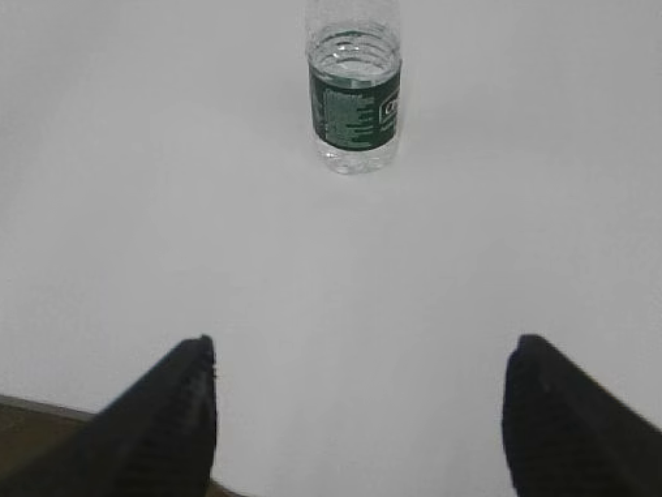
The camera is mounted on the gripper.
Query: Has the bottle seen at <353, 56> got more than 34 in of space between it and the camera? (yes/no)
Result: No.
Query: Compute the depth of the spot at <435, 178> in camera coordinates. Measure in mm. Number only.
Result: 447
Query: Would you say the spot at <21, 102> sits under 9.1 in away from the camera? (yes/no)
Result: No.
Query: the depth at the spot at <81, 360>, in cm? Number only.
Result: 37.9
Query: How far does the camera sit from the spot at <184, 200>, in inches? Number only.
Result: 17.5
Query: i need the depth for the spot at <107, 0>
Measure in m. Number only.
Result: 0.576
